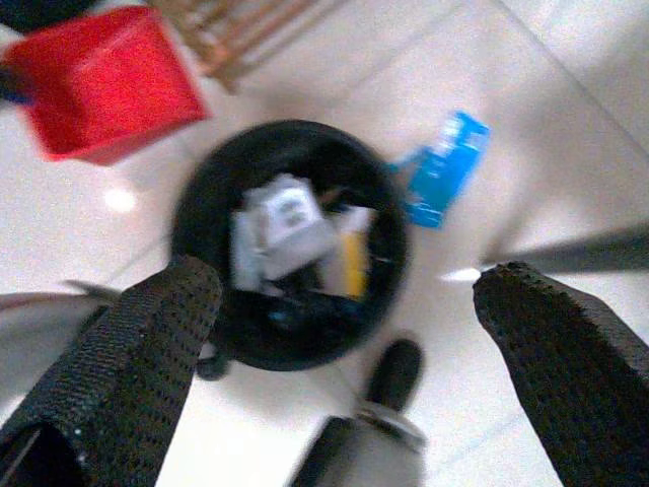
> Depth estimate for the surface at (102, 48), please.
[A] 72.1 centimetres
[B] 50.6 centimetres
A
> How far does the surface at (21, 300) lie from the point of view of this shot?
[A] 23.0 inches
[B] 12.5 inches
B
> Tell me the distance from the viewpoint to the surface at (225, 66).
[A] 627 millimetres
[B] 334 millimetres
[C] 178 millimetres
A
